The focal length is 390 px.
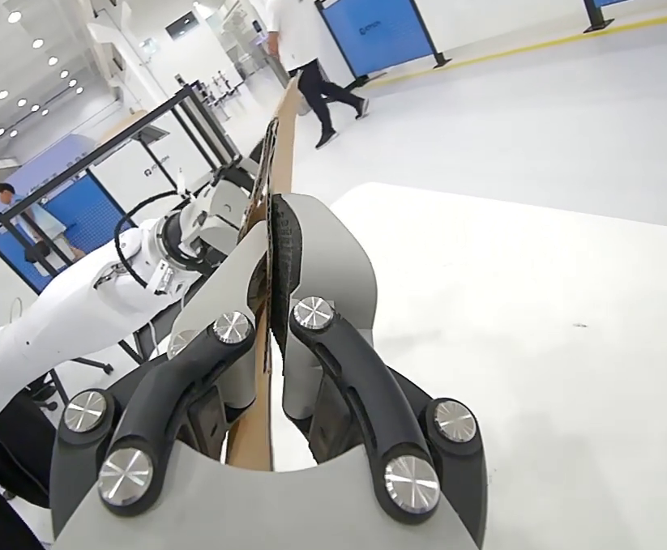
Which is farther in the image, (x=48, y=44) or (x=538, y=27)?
(x=48, y=44)

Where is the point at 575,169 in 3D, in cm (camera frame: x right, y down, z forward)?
(96.8, -41.8, 161.9)

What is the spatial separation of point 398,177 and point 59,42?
5317 mm

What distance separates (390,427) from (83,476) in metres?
0.051

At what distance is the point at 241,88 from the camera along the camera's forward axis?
5023 mm

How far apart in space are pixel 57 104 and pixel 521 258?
20.434ft

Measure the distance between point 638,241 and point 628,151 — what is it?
145.2cm

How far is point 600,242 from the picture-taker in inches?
17.29

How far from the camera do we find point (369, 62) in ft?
13.323

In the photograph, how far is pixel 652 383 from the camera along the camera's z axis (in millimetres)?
324

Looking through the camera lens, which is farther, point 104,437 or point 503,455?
point 503,455

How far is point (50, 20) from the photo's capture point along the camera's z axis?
417.9 centimetres

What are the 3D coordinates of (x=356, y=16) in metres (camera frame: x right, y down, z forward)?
(0.225, -2.675, 3.746)

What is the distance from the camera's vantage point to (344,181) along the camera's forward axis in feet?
8.892

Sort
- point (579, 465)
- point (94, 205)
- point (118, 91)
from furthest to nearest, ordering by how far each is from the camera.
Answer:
point (118, 91) > point (94, 205) > point (579, 465)

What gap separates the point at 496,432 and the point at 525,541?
80 mm

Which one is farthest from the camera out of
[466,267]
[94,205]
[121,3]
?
[121,3]

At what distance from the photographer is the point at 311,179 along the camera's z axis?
121.29 inches

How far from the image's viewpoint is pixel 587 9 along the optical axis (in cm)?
242.1

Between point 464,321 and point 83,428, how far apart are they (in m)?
0.433

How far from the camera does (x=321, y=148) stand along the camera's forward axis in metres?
3.547

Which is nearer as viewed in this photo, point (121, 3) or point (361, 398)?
point (361, 398)

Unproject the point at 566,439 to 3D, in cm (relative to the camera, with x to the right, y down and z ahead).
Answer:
(17.4, 12.5, 33.0)
